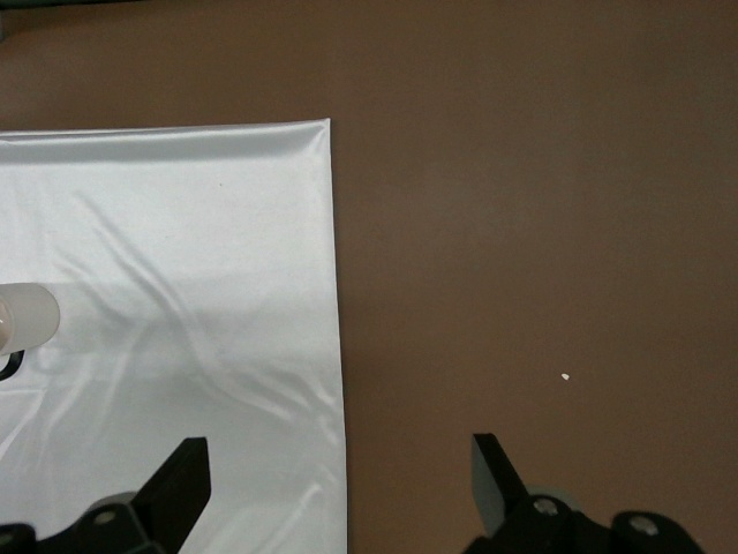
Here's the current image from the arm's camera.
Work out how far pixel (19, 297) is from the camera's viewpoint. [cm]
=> Looks like 53.4cm.
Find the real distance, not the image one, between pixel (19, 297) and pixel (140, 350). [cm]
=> roughly 15.1cm
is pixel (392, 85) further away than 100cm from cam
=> nope
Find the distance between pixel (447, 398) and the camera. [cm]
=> It's 60.5cm away.
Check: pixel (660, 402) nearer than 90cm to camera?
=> yep
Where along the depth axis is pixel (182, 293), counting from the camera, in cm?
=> 59.9cm.
